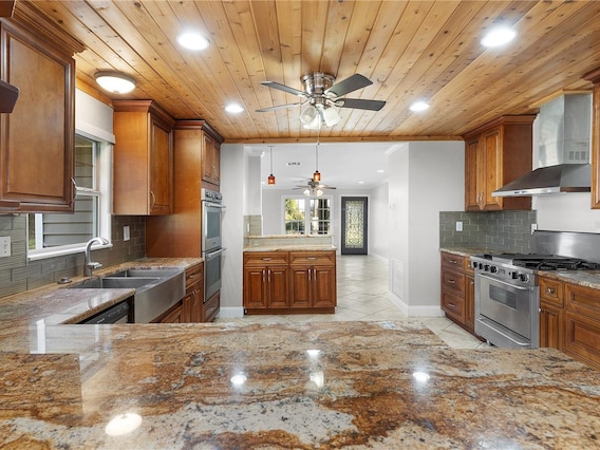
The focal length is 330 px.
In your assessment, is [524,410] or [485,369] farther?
[485,369]

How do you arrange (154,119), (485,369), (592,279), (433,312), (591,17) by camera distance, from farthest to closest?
(433,312) → (154,119) → (592,279) → (591,17) → (485,369)

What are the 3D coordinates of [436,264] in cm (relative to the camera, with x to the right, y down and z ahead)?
(181, 52, 434)

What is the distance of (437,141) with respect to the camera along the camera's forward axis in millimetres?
4328

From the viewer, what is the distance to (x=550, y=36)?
195 centimetres

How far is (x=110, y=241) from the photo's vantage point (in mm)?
2905

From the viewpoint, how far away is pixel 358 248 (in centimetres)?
1113

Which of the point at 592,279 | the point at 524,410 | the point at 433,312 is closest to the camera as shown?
the point at 524,410

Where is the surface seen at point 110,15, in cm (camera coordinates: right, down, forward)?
(-100, -110, 170)

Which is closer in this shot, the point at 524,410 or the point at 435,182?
the point at 524,410

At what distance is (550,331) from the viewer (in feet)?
8.25

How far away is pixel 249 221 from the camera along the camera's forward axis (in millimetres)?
4937

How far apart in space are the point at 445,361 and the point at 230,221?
370 cm

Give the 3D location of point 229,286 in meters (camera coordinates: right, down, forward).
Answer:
(-0.93, 0.82, 4.30)

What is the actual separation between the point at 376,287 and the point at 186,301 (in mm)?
3958

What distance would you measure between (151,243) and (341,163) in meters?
4.03

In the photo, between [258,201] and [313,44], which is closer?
[313,44]

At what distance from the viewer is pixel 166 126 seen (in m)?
3.36

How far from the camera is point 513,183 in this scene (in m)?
3.27

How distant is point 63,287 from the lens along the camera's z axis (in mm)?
2092

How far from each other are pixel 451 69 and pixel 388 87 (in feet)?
1.60

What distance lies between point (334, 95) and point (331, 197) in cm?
868

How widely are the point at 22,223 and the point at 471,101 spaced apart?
145 inches
